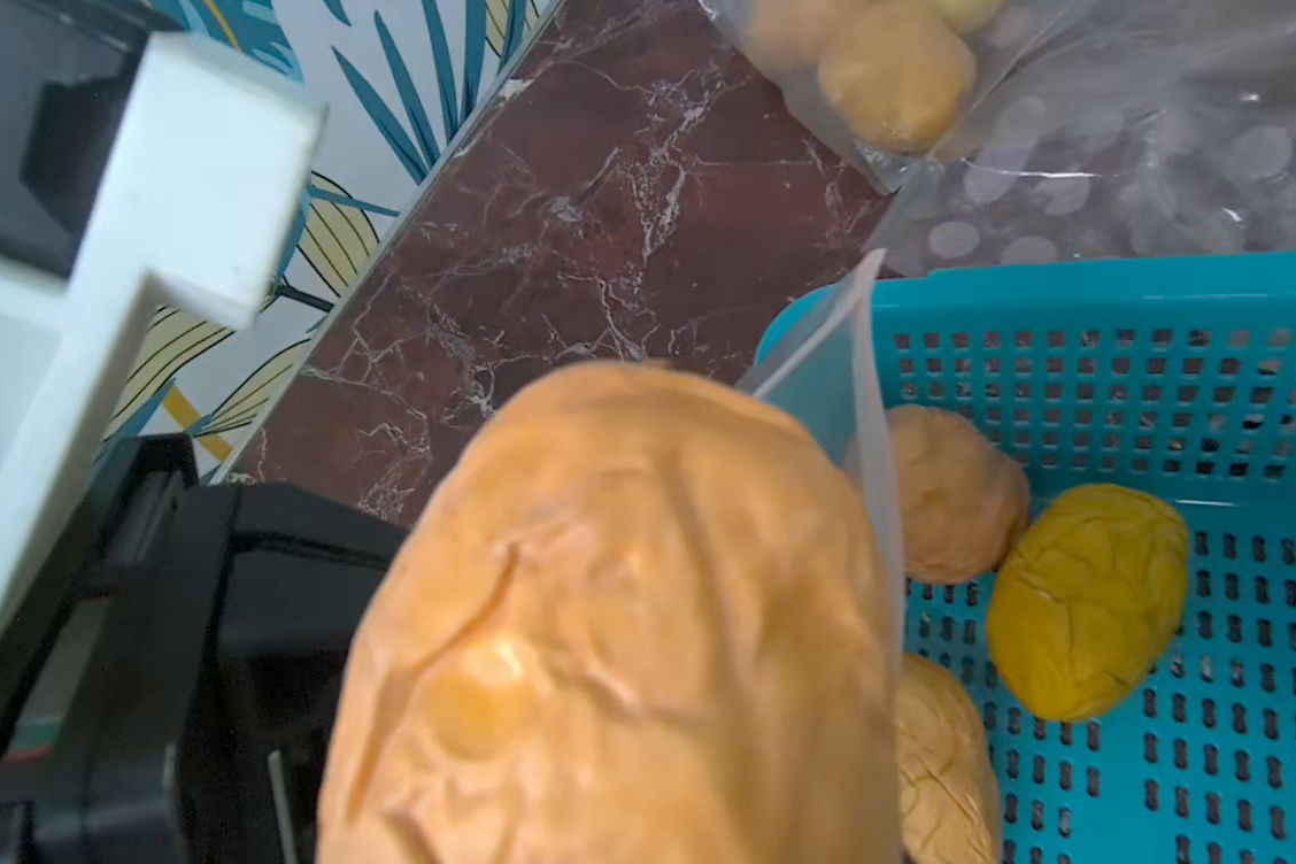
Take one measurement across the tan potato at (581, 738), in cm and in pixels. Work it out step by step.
Physical size ≈ 5.2 cm
Opposite edges: (333, 738), (893, 738)
Apparent size = 893 - 333 = 560 px
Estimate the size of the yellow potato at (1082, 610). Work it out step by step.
Physical size ≈ 8.4 cm
Opposite edges: (1027, 707), (1148, 495)
Apparent size = √((1148 - 1027)² + (707 - 495)²) = 244 px
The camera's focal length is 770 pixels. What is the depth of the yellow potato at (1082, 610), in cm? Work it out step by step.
Depth = focal length · physical size / apparent size = 770 · 8.4 / 244 = 26.5 cm
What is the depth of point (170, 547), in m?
0.129
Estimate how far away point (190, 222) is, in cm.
9.2
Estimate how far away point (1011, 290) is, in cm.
27.7
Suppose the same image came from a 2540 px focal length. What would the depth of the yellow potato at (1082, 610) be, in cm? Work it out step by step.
Depth = focal length · physical size / apparent size = 2540 · 8.4 / 244 = 87.4 cm
